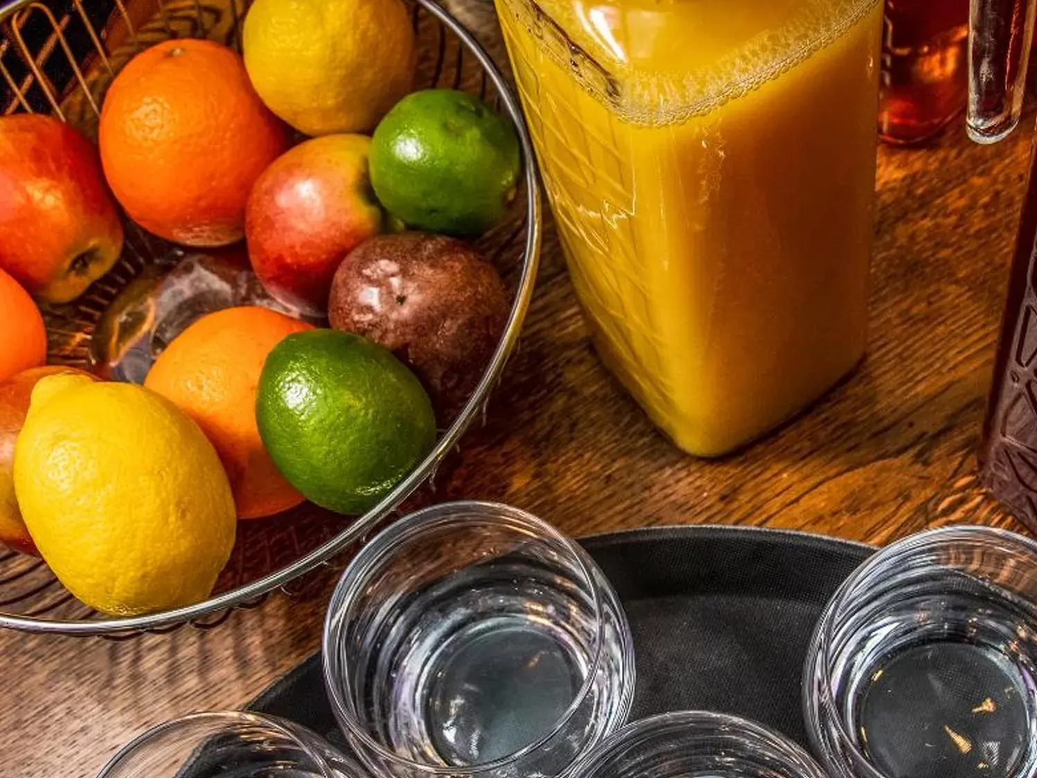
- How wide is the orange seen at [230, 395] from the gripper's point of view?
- 62 mm.
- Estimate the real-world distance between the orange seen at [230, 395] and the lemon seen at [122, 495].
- 61 mm.
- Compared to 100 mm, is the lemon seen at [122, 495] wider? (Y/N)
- N.
